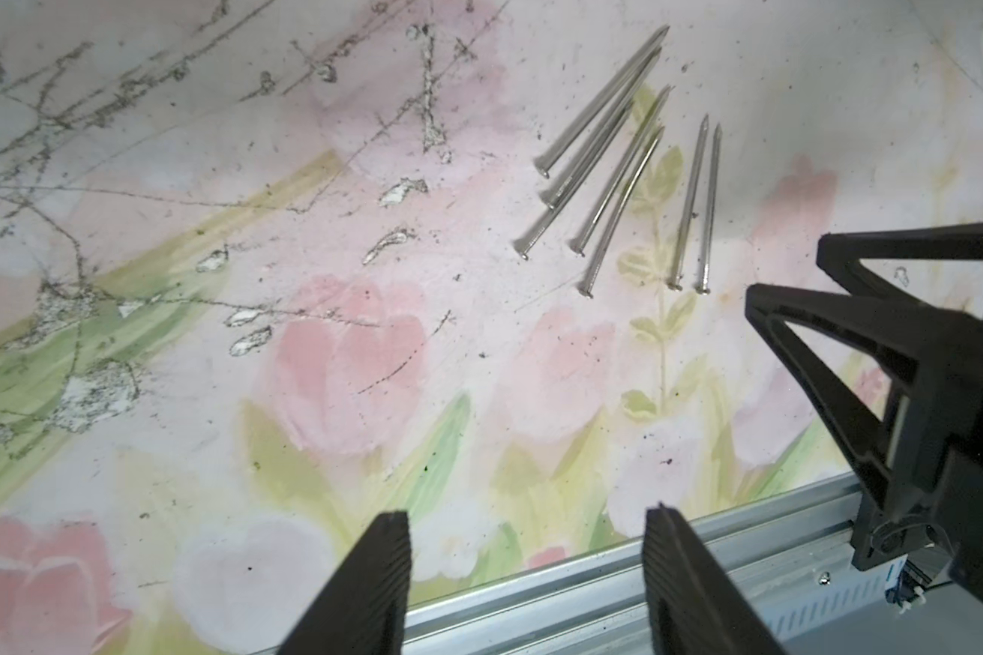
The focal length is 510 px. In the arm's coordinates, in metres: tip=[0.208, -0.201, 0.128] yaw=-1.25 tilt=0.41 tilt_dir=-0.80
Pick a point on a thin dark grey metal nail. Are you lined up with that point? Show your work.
Thin dark grey metal nail: at (683, 230)
Going straight down, the gripper lands at: (419, 307)
Offset right in the image ≈ 0.123 m
Offset up in the image ≈ 0.018 m
Image right, in the arm's axes = (cos(yaw), sin(yaw)) = (cos(-1.25), sin(-1.25)) = (0.315, -0.949)
Image up, in the arm's axes = (-sin(yaw), cos(yaw)) = (0.949, 0.315)
Move = offset right × image right + offset up × image up = 0.123 × (0.315, -0.949) + 0.018 × (0.949, 0.315) = (0.056, -0.111) m
New position = tip + move = (0.208, -0.201) + (0.056, -0.111) = (0.264, -0.312) m
Length of the move = √(0.056² + (-0.111)²) = 0.124 m
Lined up (within 0.02 m)? 0.124 ≥ 0.02, so no
